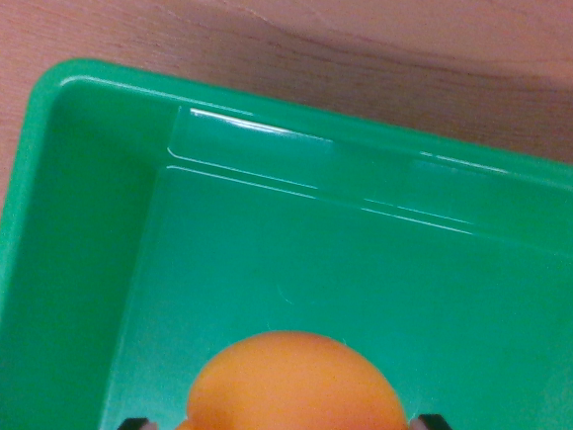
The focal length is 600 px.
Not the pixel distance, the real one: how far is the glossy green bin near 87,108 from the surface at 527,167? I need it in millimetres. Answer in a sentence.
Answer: A string stretched from the glossy green bin near 87,108 to the surface at 527,167 would measure 203 millimetres.
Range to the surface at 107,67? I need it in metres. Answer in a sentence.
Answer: In this image, the depth of the surface at 107,67 is roughly 0.270 metres.
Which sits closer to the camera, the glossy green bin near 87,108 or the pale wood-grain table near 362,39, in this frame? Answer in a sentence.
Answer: Depth-wise, of the glossy green bin near 87,108 and the pale wood-grain table near 362,39, the nearer is the glossy green bin.
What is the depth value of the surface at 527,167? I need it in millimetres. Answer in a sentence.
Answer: From where the picture was taken, the surface at 527,167 is about 265 millimetres away.
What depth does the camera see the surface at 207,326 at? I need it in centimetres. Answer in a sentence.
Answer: The surface at 207,326 is at a depth of 39.6 centimetres.
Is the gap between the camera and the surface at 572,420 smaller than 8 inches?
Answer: no
